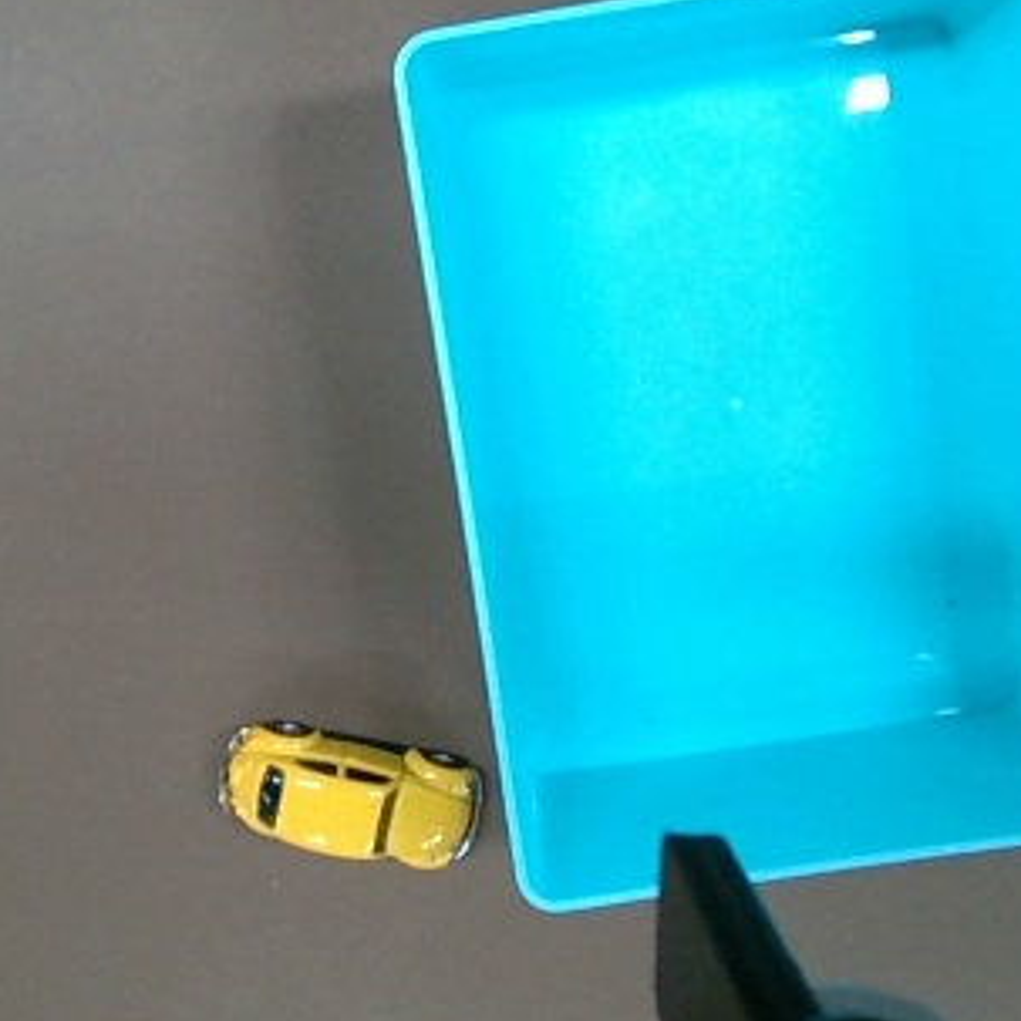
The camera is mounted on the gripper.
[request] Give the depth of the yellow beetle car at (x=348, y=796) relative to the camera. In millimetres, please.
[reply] approx. 545 mm
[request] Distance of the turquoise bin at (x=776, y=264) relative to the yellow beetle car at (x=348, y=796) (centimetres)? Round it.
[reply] approx. 29 cm
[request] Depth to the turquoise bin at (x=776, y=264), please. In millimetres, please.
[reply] approx. 546 mm
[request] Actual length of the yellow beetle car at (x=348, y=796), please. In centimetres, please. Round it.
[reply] approx. 11 cm
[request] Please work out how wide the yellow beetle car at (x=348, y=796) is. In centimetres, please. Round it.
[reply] approx. 5 cm
